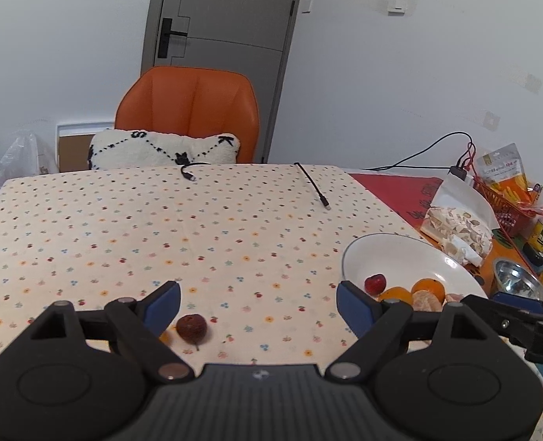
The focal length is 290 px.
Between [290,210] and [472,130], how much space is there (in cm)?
74.5

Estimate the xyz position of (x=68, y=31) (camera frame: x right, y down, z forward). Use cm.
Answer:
(-105.6, -99.4, 100.8)

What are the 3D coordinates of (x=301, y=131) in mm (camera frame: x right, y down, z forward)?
(176, -508, 1615)

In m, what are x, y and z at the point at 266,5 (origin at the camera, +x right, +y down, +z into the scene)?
(-0.017, -1.280, 1.404)

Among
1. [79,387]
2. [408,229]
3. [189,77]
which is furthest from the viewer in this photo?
[189,77]

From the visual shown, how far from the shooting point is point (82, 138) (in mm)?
1292

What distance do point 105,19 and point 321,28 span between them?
116.9 centimetres

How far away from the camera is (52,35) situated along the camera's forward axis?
0.970 m

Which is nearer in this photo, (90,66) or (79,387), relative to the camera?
(79,387)

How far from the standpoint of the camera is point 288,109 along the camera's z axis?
1.702 m

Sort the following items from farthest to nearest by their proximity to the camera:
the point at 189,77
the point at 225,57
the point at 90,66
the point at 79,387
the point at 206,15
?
the point at 225,57
the point at 206,15
the point at 90,66
the point at 189,77
the point at 79,387

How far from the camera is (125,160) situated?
2.464 feet

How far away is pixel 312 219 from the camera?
0.443 metres

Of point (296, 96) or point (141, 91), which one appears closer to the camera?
point (141, 91)

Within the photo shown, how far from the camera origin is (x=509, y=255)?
0.496 meters

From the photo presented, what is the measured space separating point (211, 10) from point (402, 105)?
1.150 metres

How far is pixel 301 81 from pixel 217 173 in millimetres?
1298

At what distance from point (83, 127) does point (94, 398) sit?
1.729 metres

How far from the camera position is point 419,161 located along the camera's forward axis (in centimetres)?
96.5

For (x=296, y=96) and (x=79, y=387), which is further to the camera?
(x=296, y=96)

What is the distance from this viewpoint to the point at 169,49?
1332 millimetres

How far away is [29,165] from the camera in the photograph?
41.89 inches

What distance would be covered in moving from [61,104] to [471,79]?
1883 millimetres
